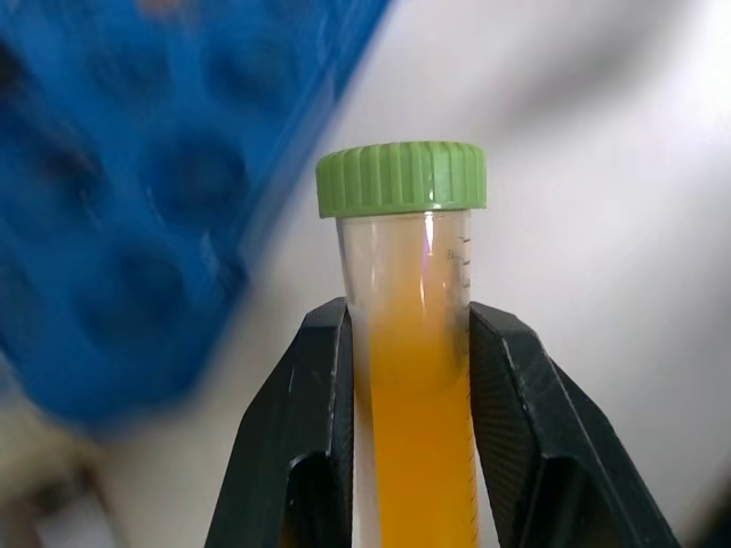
Please determine how far apart the surface at (103, 43) and the surface at (113, 380) are. (in millimetres) Return JSON. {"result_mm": 96}
Please determine how far apart the surface at (14, 79) and the surface at (143, 128) are. (in millimetres) Return JSON. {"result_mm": 37}
Please determine how far apart the surface at (340, 531) and the surface at (229, 187) are. (in millimetres) Return JSON. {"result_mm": 96}
ok so the surface at (376, 530) and the surface at (229, 187), which one is further away from the camera in this shot
Return JSON. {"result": "surface at (229, 187)"}
